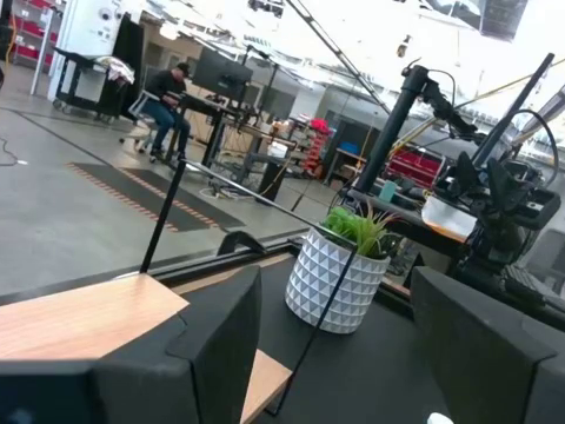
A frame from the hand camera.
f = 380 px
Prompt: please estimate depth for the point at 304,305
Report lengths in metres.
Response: ~0.523 metres.

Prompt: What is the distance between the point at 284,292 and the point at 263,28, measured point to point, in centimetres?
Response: ~467.1 centimetres.

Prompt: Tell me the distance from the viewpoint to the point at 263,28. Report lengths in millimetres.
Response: ~4593 millimetres.

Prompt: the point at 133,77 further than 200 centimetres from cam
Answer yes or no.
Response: Yes.

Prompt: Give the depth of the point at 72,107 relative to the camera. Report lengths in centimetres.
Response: ~415.4 centimetres.

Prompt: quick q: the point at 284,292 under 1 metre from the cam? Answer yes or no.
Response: Yes.

